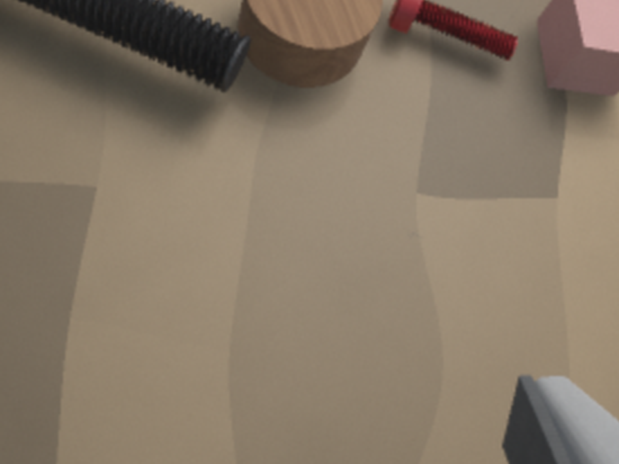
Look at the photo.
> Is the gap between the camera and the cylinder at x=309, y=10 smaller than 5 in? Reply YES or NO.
NO.
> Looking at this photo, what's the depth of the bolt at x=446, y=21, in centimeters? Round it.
I'd estimate 27 cm.
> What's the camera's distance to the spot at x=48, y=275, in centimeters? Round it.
23 cm, roughly.
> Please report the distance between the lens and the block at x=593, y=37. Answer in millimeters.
It's about 259 mm away.
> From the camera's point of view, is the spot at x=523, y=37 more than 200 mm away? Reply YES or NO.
YES.
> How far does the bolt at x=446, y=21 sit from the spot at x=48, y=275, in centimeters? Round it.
Close to 16 cm.
